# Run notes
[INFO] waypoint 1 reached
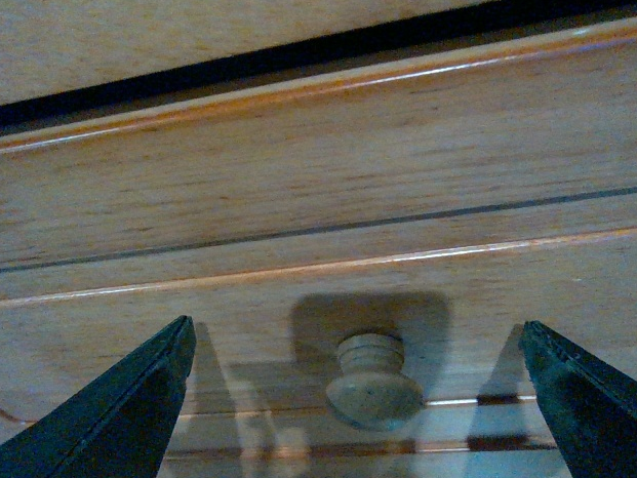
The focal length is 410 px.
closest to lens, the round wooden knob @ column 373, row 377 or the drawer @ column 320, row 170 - the drawer
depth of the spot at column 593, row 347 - 10.7 centimeters
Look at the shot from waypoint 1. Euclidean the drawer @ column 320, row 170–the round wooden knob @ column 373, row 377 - 5.3 centimeters
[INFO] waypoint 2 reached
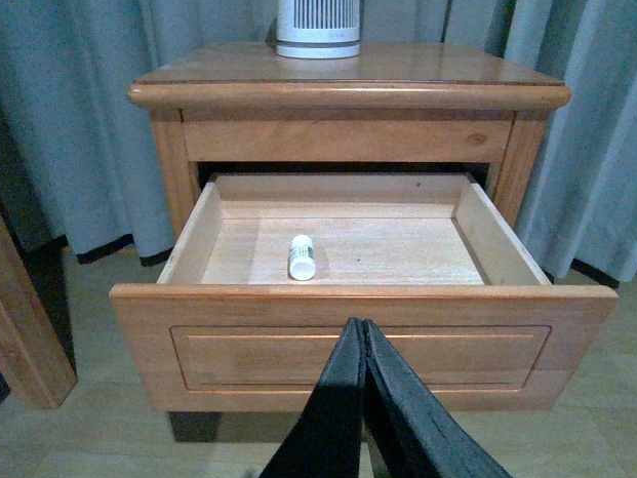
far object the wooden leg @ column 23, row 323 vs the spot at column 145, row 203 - the spot at column 145, row 203
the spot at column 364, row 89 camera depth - 44.4 centimeters
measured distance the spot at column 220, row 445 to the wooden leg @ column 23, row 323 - 33.5 centimeters
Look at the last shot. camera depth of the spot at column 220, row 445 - 59.6 centimeters
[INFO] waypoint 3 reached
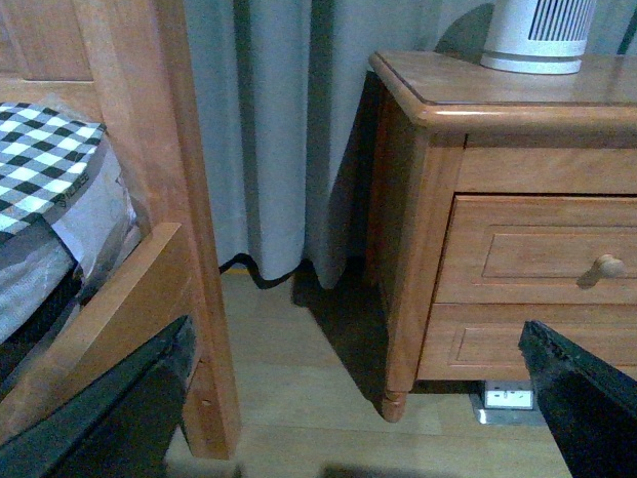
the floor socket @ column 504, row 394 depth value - 66.3 centimeters
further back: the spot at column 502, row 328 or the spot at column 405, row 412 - the spot at column 405, row 412
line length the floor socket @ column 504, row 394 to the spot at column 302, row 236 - 49.3 centimeters
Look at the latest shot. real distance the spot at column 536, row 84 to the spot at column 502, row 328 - 28.7 centimeters
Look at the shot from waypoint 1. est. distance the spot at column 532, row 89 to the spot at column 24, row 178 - 9.4 centimeters
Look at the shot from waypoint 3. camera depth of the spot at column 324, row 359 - 75.5 centimeters
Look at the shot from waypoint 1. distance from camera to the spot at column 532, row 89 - 6.5 centimeters
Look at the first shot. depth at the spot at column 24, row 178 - 8.1 centimeters
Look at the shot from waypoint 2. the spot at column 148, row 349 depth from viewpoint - 32.5 centimeters
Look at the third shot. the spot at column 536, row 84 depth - 44.5 centimeters
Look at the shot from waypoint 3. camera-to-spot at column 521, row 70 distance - 52.7 centimeters
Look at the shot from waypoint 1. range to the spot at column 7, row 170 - 7.9 centimeters
